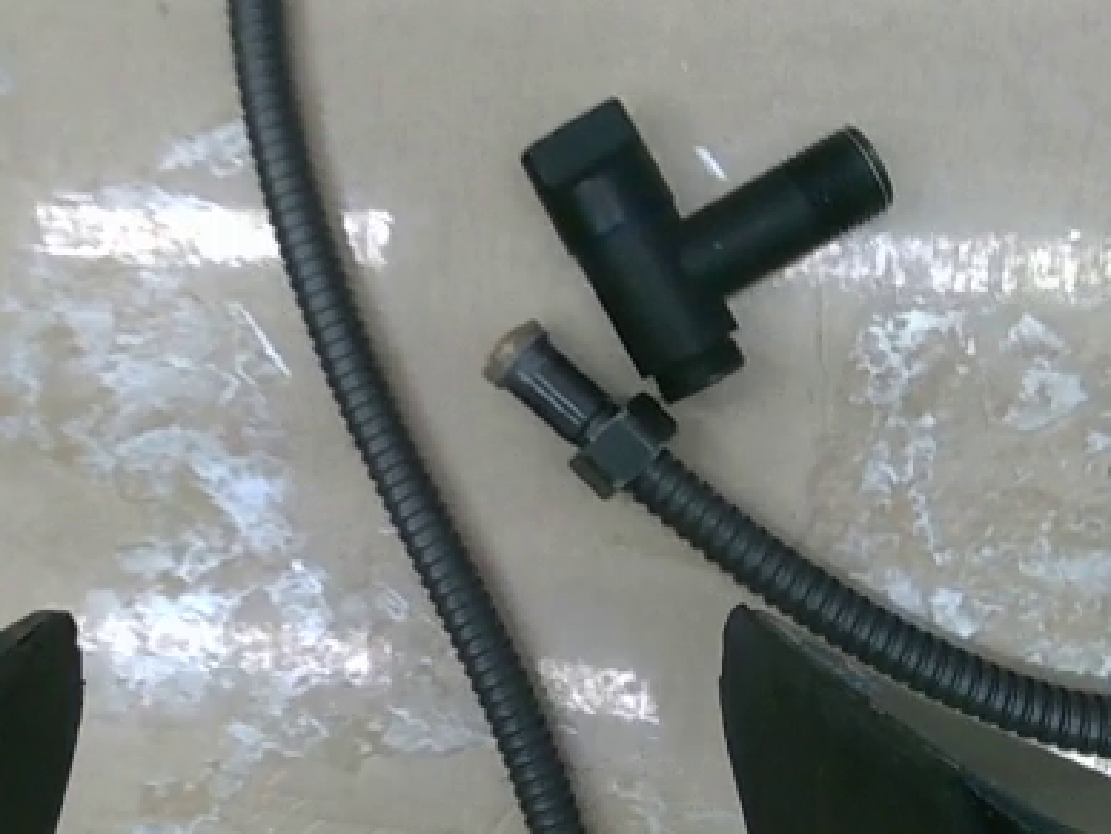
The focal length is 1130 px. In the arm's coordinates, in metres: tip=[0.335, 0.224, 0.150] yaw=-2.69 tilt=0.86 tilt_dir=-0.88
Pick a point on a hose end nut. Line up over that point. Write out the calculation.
Hose end nut: at (628, 439)
Going straight down, the gripper lands at: (546, 551)
Error right in the image ≈ 0.022 m
Error up in the image ≈ 0.026 m
Image right, in the arm's axes = (cos(yaw), sin(yaw)) = (cos(-2.69), sin(-2.69)) = (-0.900, -0.436)
Image up, in the arm's axes = (-sin(yaw), cos(yaw)) = (0.436, -0.900)
Move = error right × image right + error up × image up = 0.022 × (-0.900, -0.436) + 0.026 × (0.436, -0.900) = (-0.008, -0.033) m
Goal = tip + move = (0.335, 0.224) + (-0.008, -0.033) = (0.327, 0.191) m
Distance to move = √((-0.008)² + (-0.033)²) = 0.034 m
Lined up already (within 0.02 m)? 0.034 ≥ 0.02, so no
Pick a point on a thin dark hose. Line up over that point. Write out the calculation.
Thin dark hose: at (502, 683)
Going straight down, the gripper lands at: (546, 551)
Error right in the image ≈ -0.009 m
Error up in the image ≈ -0.031 m
Image right, in the arm's axes = (cos(yaw), sin(yaw)) = (cos(-2.69), sin(-2.69)) = (-0.900, -0.436)
Image up, in the arm's axes = (-sin(yaw), cos(yaw)) = (0.436, -0.900)
Move = error right × image right + error up × image up = -0.009 × (-0.900, -0.436) + (-0.031) × (0.436, -0.900) = (-0.005, 0.032) m
Goal = tip + move = (0.335, 0.224) + (-0.005, 0.032) = (0.330, 0.256) m
Distance to move = √((-0.005)² + 0.032²) = 0.032 m
Lined up already (within 0.02 m)? 0.032 ≥ 0.02, so no
